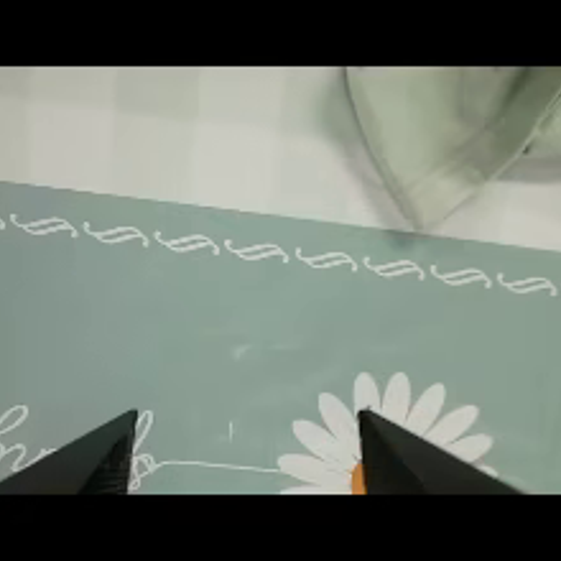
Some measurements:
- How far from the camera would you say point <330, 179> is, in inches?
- Its depth is about 11.8 inches.
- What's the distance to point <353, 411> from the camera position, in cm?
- Close to 31.8 centimetres.
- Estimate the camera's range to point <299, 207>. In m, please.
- 0.301 metres, roughly.
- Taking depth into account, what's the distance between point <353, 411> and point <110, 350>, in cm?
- Around 13.5 centimetres, point to point.
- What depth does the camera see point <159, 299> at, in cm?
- 30.1 centimetres or so.
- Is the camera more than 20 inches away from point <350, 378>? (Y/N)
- N
